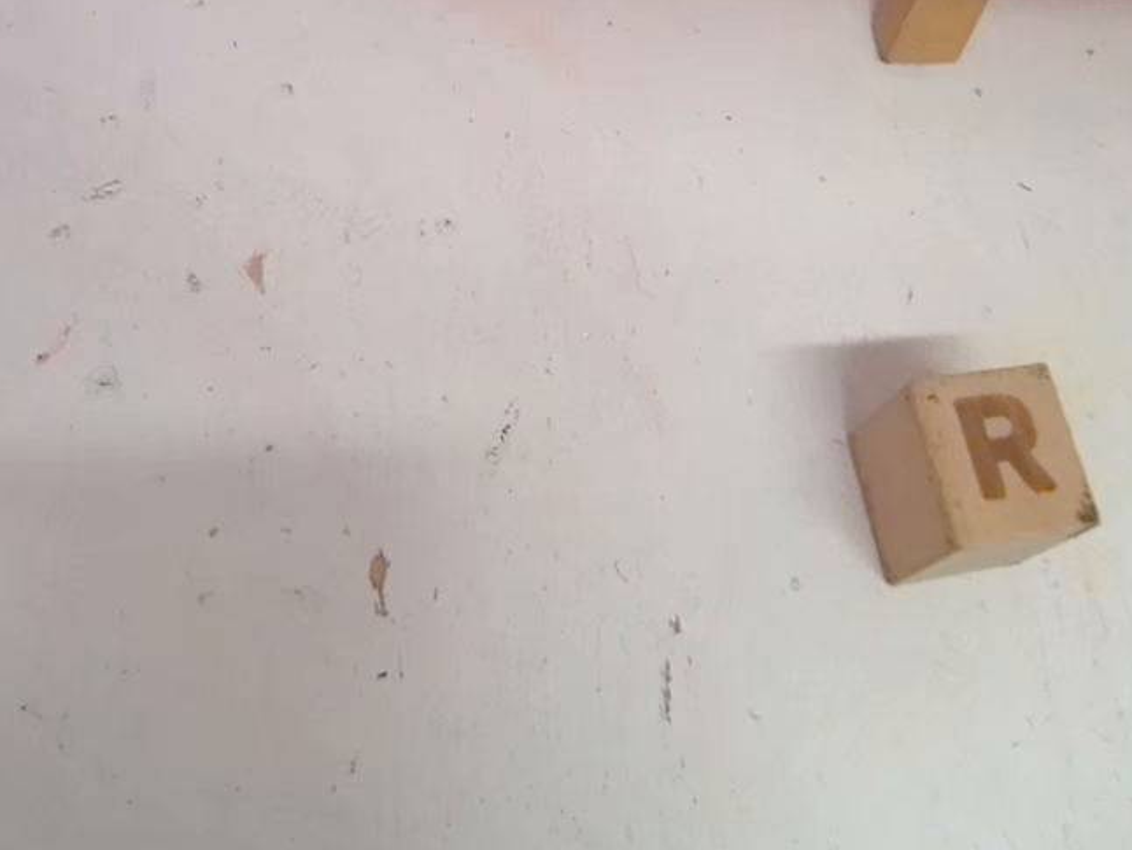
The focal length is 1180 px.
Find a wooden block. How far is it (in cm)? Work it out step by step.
Location: (971, 461)
Endpoints: (865, 500), (1072, 440)
Apparent size = sqrt((1072 - 865)^2 + (500 - 440)^2) = 216 px
Real size: about 3.8 cm
Distance = focal length * real size / apparent size = 1180 * 3.8 / 216 = 20.8 cm
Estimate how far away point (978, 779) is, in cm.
21.5
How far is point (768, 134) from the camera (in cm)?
26.6
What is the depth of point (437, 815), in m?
0.20
